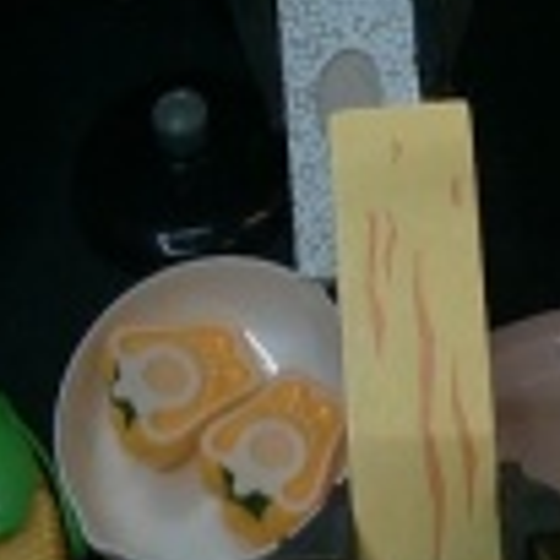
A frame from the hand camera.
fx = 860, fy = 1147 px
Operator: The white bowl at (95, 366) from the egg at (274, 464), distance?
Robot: 9.0 cm
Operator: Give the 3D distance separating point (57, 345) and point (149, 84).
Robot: 14.4 cm
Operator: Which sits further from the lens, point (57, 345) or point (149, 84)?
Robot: point (149, 84)
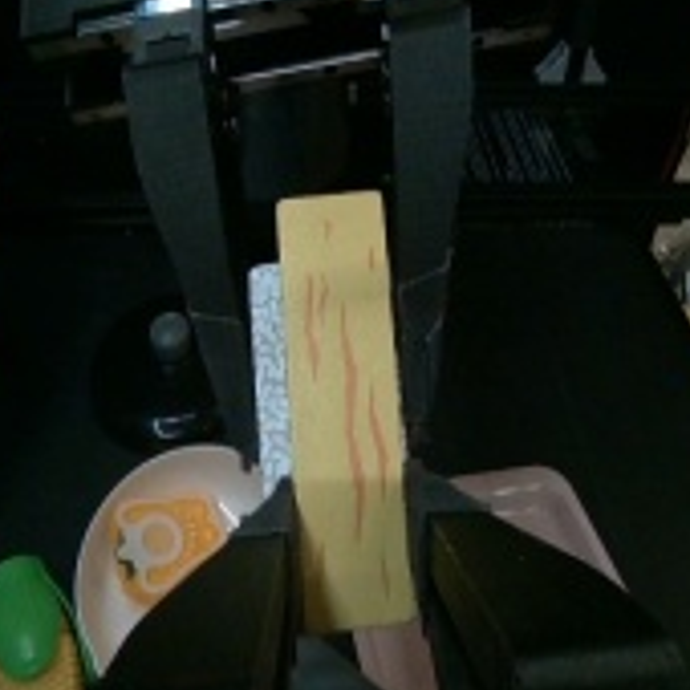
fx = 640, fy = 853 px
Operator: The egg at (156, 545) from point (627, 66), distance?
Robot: 67.8 cm
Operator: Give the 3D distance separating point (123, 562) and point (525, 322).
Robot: 33.1 cm
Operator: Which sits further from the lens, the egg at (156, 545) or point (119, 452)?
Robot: point (119, 452)
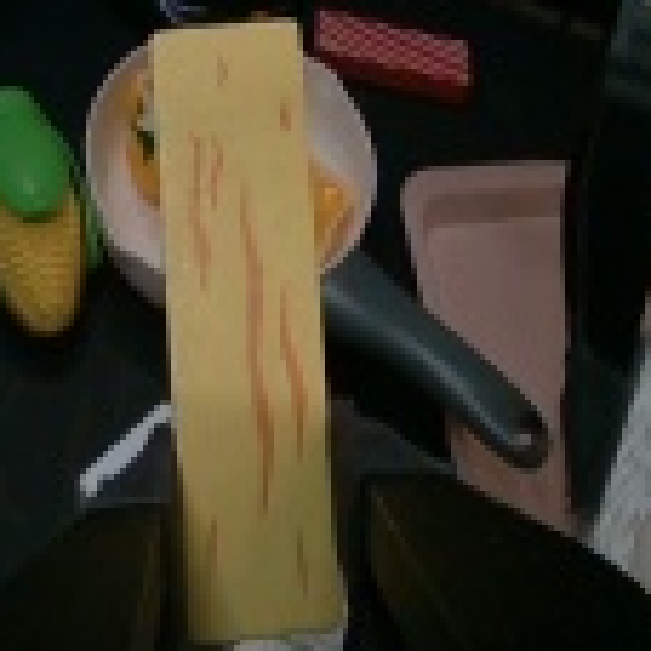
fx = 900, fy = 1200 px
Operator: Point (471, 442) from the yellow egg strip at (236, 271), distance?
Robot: 23.6 cm
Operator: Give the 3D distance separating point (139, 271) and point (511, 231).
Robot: 17.7 cm
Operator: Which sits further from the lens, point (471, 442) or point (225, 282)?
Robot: point (471, 442)
